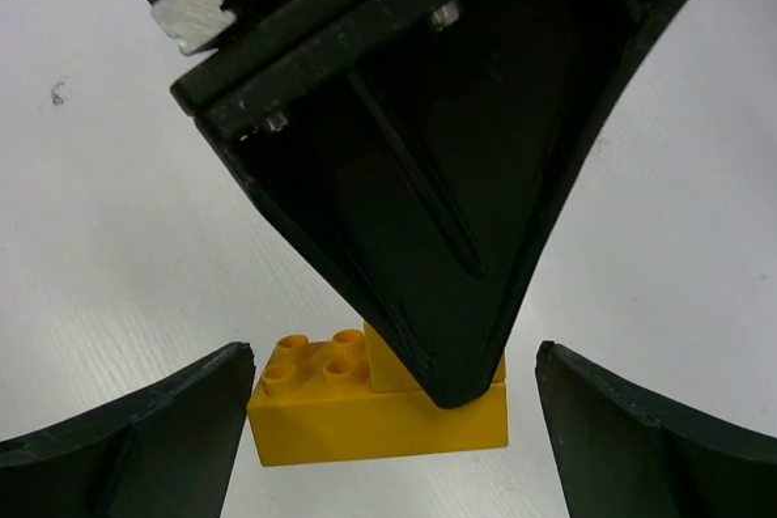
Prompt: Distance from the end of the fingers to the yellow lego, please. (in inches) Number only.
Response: 1.2

